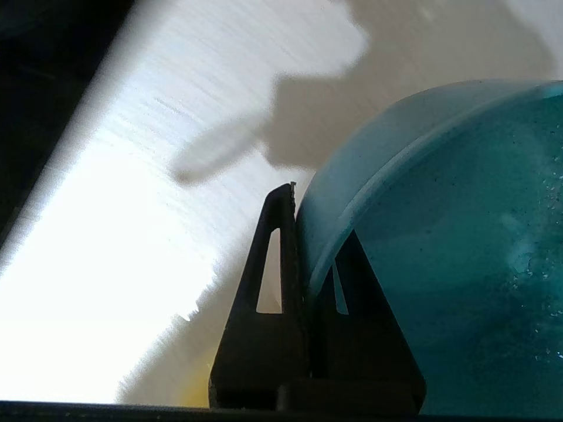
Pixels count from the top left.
So how far is the spot at (x=177, y=335) from the spot at (x=386, y=68)? Use a full sentence. Measured in 3D, the distance from the spot at (x=177, y=335) to the spot at (x=386, y=68) is 0.249m.
Tell me if the spot at (x=84, y=145) is nearer to the camera than 0.5m. (Y/N) Y
Could you estimate how far the spot at (x=177, y=335) is from the camera? Use a full sentence. The distance from the camera to the spot at (x=177, y=335) is 0.291m.
How far does the camera sit from the spot at (x=386, y=68)? Use a full sentence. The distance between the camera and the spot at (x=386, y=68) comes out to 0.277m.
How far is the spot at (x=503, y=23) from the spot at (x=447, y=50)? Use a full sentence. The Euclidean distance from the spot at (x=503, y=23) to the spot at (x=447, y=50) measures 0.043m.
Are the camera and the spot at (x=136, y=252) more than 0.2m apart? (Y/N) Y
